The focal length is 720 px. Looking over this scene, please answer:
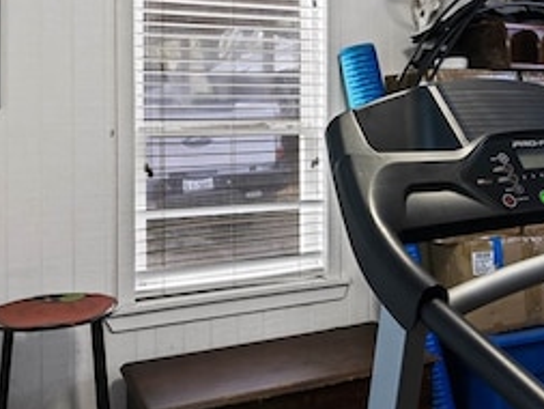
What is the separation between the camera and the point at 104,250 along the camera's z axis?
2.90m

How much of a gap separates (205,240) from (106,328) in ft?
1.62

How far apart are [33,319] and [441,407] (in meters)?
1.60

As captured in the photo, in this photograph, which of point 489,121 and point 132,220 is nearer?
point 489,121

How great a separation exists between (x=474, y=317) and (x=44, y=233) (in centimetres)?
173

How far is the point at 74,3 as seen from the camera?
2.74 metres

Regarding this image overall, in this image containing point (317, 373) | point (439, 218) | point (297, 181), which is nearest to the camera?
point (439, 218)

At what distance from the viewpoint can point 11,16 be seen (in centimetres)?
268

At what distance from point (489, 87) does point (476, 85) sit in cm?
2

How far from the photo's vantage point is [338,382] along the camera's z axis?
8.70 ft

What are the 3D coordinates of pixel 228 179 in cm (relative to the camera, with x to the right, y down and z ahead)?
(-17, -11, 305)

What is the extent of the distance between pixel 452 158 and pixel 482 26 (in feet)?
7.82

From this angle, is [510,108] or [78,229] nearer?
[510,108]

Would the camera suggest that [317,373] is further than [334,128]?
Yes

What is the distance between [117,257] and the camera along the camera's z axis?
2.92 m

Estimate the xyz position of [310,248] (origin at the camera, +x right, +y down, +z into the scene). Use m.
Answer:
(0.18, 0.19, 3.23)

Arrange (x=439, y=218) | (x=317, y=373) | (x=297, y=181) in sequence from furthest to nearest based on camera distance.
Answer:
(x=297, y=181) → (x=317, y=373) → (x=439, y=218)

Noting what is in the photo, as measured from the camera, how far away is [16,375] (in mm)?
2845

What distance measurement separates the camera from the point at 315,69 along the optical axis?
3.13 m

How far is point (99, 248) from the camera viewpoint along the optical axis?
9.50ft

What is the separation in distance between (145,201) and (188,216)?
182 millimetres

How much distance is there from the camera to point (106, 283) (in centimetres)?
292

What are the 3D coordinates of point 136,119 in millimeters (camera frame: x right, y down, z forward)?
(-522, -341, 2880)
